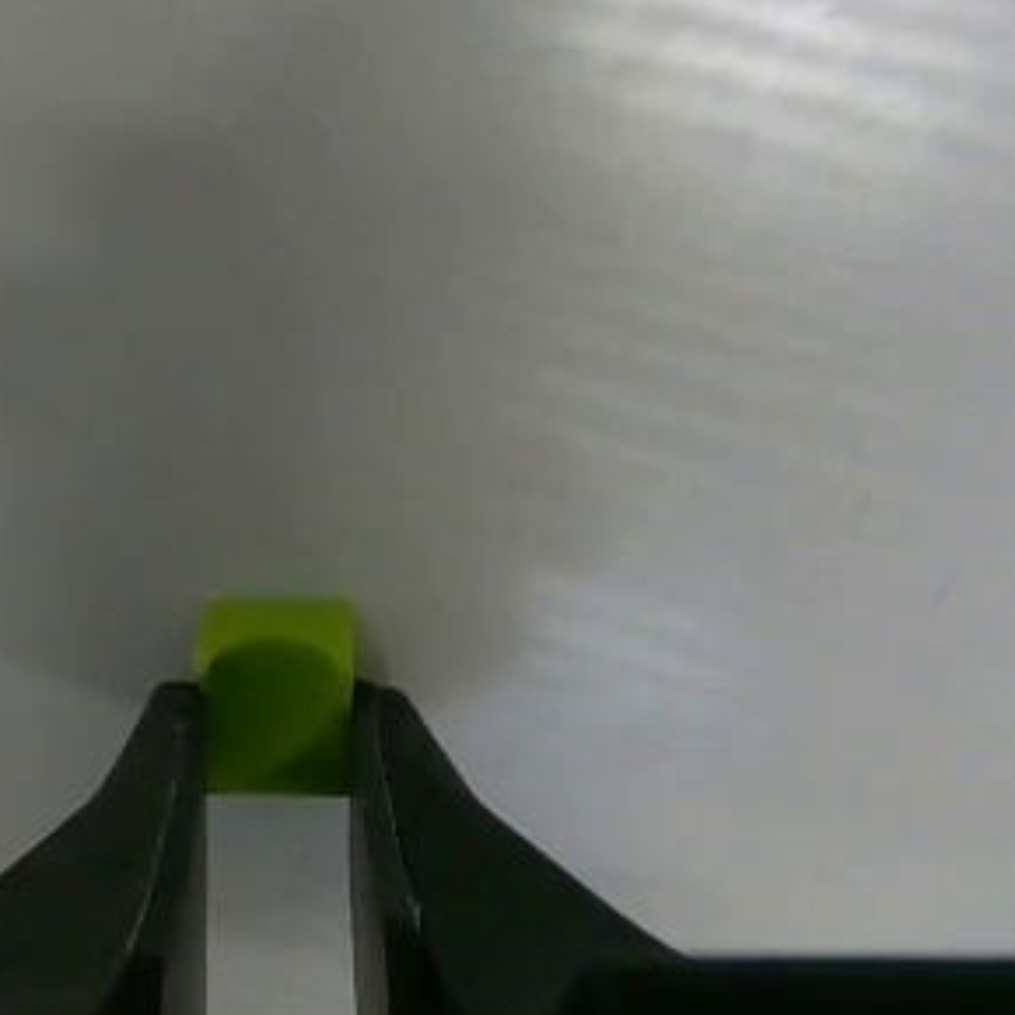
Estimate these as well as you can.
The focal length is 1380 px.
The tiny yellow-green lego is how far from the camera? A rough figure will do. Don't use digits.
Fourteen centimetres
